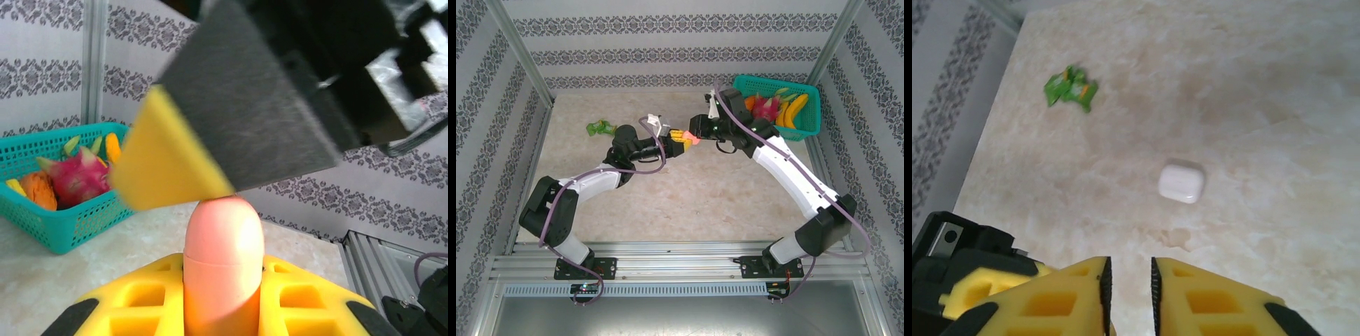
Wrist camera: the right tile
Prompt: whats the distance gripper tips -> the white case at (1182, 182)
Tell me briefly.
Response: 29.0 centimetres in a straight line.

